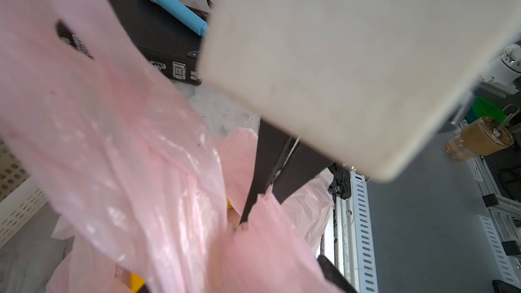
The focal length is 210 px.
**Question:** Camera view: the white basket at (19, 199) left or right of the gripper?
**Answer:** I'd say left.

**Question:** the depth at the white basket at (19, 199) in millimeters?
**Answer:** 229mm or so.

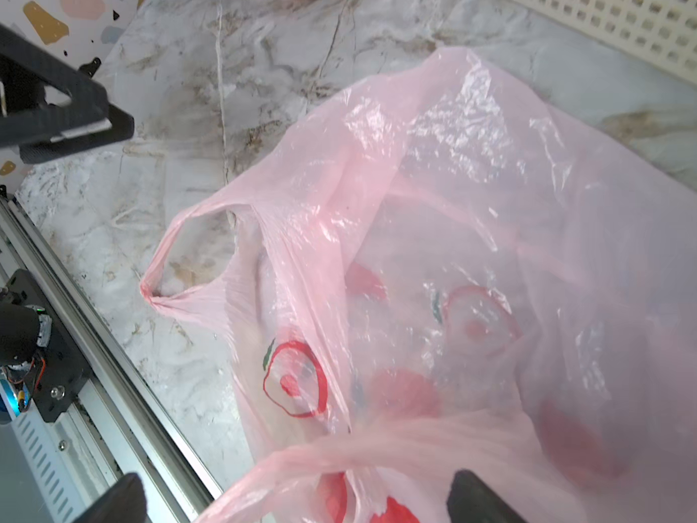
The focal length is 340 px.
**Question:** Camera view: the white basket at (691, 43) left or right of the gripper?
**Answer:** I'd say right.

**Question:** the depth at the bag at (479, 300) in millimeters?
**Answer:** 238mm or so.

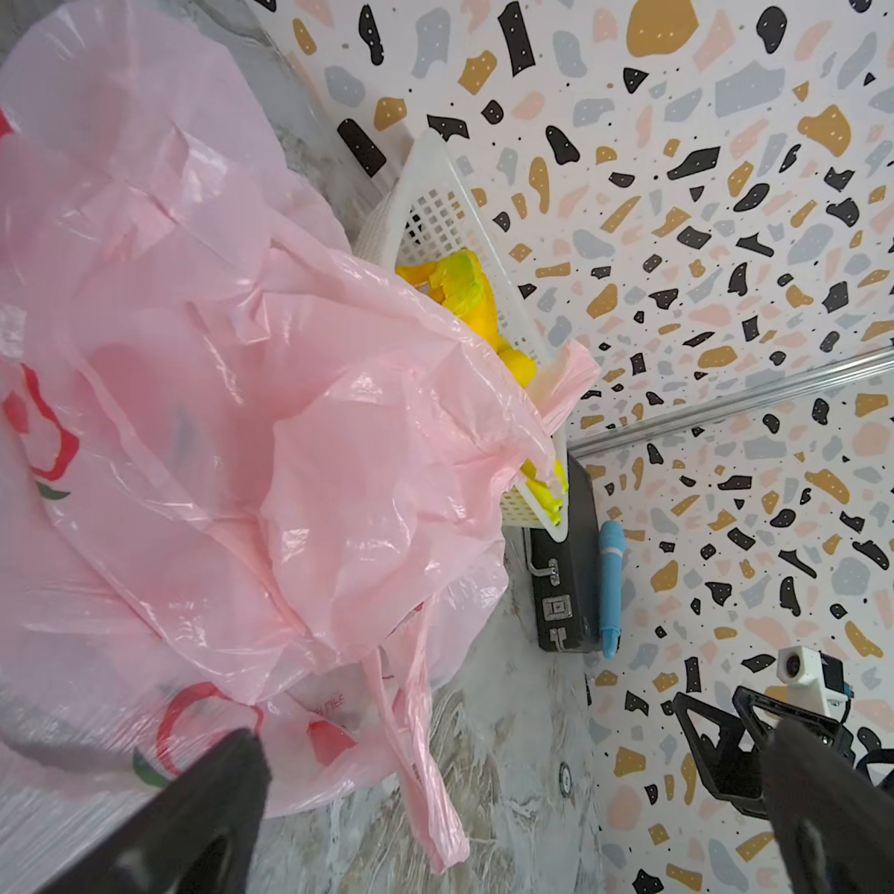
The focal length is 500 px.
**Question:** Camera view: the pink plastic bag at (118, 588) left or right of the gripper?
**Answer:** I'd say left.

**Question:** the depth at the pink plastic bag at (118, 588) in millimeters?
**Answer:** 228mm or so.

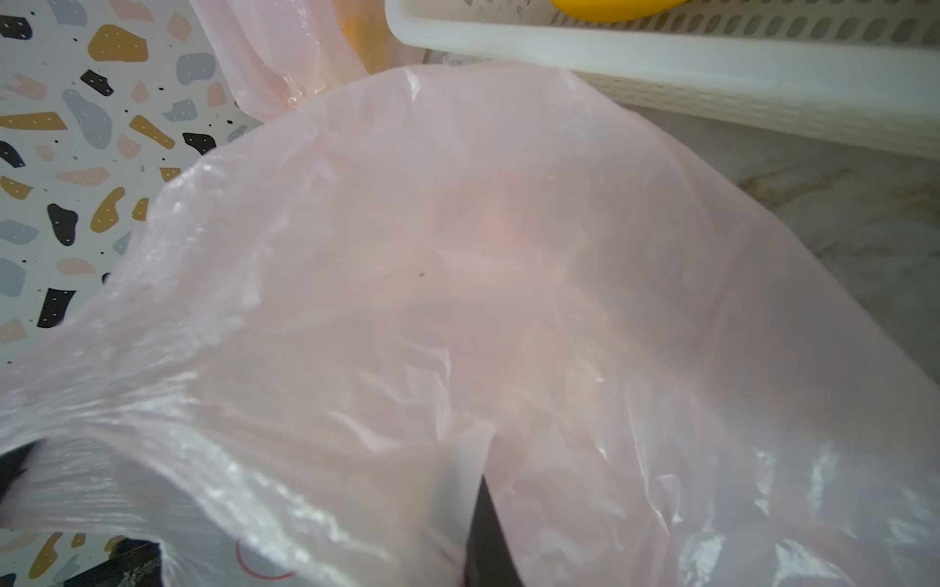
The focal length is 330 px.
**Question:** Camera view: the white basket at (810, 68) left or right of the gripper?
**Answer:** I'd say right.

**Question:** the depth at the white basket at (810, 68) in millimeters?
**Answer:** 89mm or so.

